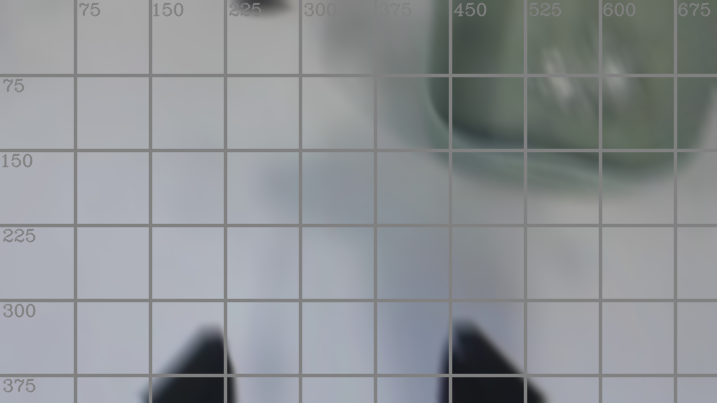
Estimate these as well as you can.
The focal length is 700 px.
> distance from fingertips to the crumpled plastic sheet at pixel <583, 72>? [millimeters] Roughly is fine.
approximately 389 mm
